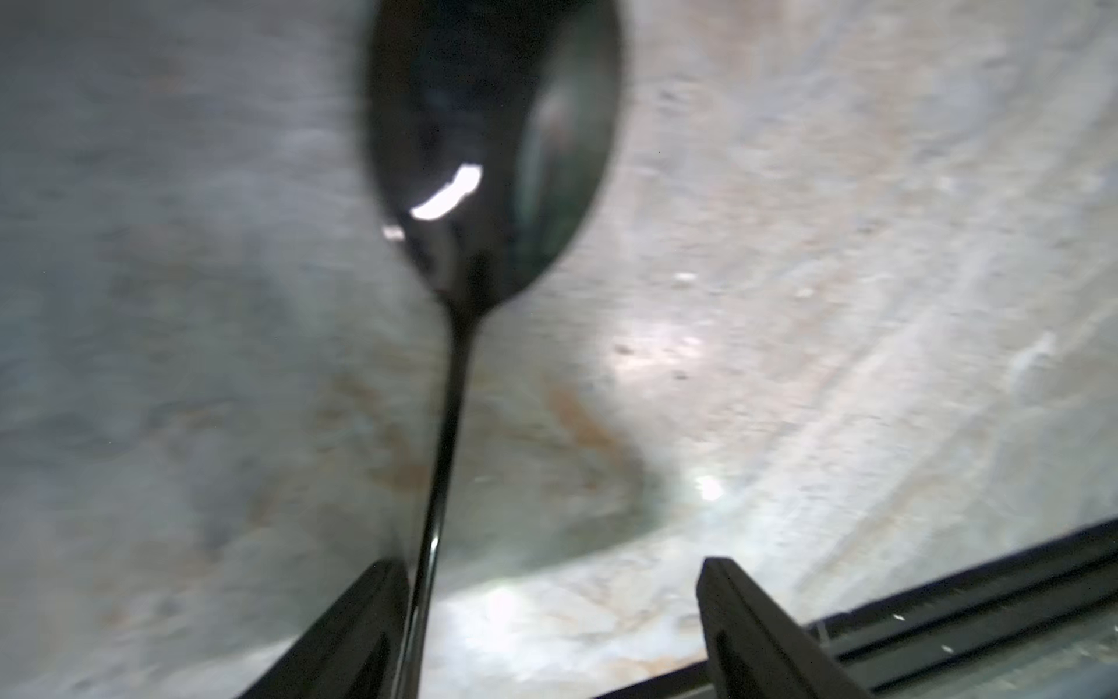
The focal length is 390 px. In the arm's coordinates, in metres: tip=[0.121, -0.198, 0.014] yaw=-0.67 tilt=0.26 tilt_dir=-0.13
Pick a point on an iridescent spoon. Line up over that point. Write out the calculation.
Iridescent spoon: at (495, 78)
Going straight down, the gripper lands at: (545, 545)
Error right in the picture: about -0.009 m
Error up in the picture: about 0.099 m
Picture right, in the arm's axes = (cos(yaw), sin(yaw)) = (cos(-0.67), sin(-0.67)) = (0.784, -0.621)
Picture up, in the arm's axes = (-sin(yaw), cos(yaw)) = (0.621, 0.784)
Move = error right * picture right + error up * picture up = -0.009 * (0.784, -0.621) + 0.099 * (0.621, 0.784) = (0.054, 0.083) m
Goal = tip + move = (0.121, -0.198) + (0.054, 0.083) = (0.175, -0.115) m
Distance to move = sqrt(0.054^2 + 0.083^2) = 0.099 m
Lined up before the move (within 0.02 m)? 0.099 >= 0.02, so no
